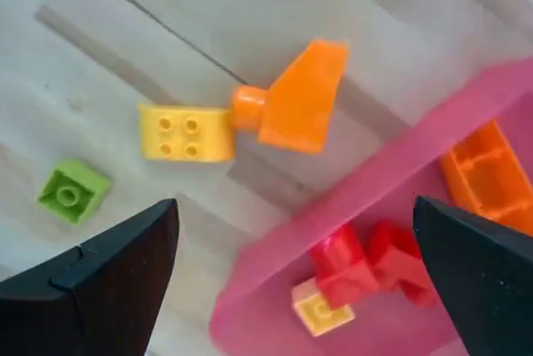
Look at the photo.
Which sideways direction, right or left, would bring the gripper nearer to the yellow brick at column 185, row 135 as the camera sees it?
left
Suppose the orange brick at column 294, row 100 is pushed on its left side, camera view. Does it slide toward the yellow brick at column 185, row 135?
no
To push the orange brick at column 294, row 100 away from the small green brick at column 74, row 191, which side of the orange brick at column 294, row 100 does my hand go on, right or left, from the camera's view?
left
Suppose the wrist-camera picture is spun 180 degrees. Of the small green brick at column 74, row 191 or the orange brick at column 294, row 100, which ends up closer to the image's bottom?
the orange brick
